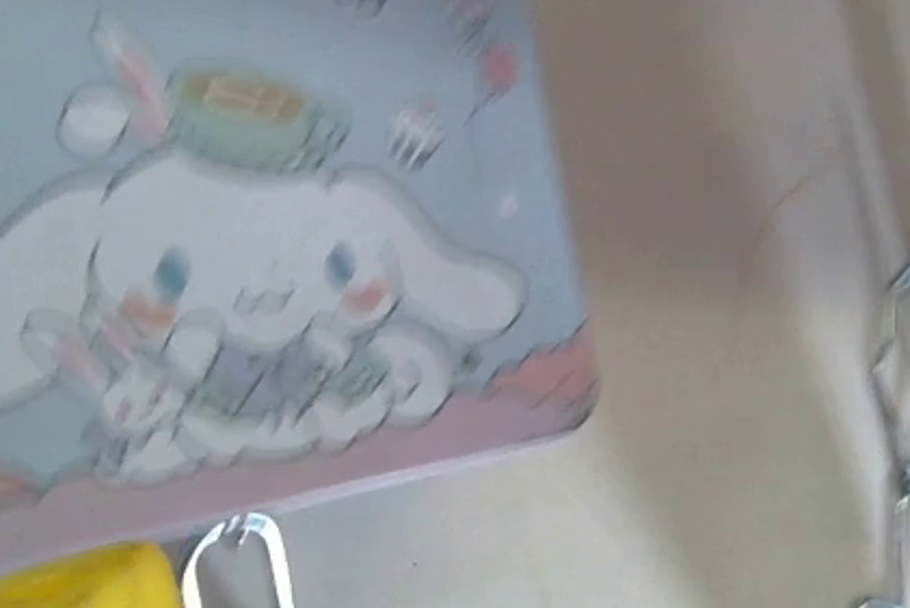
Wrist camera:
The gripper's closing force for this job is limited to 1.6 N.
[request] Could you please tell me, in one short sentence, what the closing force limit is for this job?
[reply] The closing force limit is 1.6 N.
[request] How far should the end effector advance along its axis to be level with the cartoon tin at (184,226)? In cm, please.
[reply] 7.9
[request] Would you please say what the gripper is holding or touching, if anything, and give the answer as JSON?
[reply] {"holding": null, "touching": null, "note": "no clear contact with the gripper is visible"}
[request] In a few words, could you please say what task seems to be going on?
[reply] Unclear; possibly handling tabletop items
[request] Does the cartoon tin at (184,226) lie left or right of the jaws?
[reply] left
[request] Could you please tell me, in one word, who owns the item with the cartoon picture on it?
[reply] Unknown
